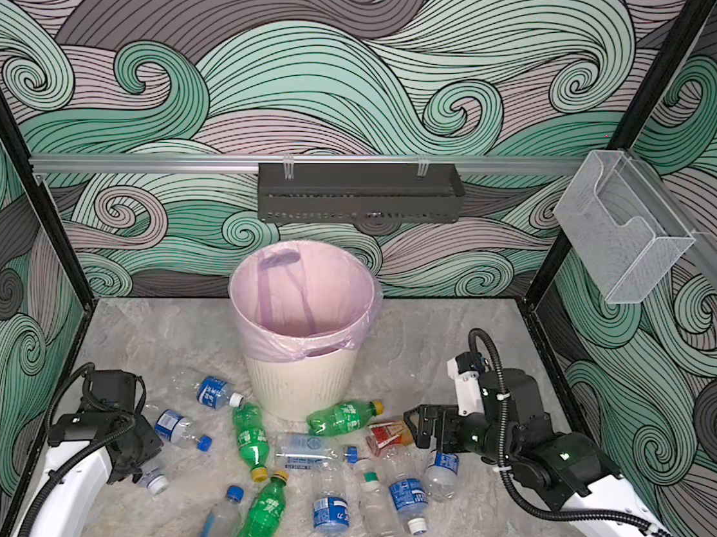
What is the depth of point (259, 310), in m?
1.000
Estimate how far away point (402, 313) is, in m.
1.212
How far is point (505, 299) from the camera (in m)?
1.249
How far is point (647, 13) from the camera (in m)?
0.772
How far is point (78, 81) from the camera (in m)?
0.858
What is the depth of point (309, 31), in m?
0.792
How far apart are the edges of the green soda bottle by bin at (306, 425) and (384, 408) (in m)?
0.168
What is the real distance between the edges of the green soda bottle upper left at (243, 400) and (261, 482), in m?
0.173
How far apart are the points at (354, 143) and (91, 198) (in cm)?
59.3
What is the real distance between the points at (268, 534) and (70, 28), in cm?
93.5
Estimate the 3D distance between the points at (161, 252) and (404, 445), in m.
0.727
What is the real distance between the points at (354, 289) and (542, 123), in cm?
49.3
